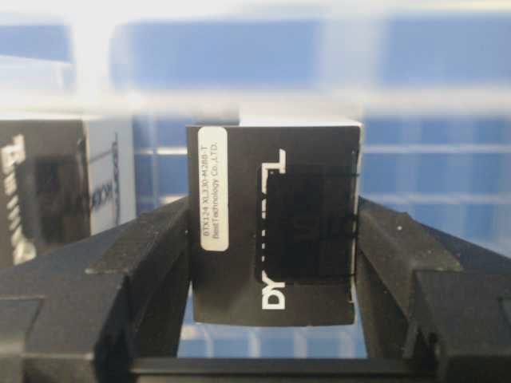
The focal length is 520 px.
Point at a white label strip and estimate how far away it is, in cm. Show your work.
Position in the image: (213, 187)
Endpoints: (212, 126), (213, 250)
Span in the image = sqrt((213 - 212)**2 + (250 - 126)**2) = 124 px
Real span ~ 3.4 cm
Depth = focal length * real span / span in the image = 520 * 3.4 / 124 = 14.3 cm
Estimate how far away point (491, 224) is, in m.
0.230
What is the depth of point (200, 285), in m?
0.147
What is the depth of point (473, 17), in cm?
21.0
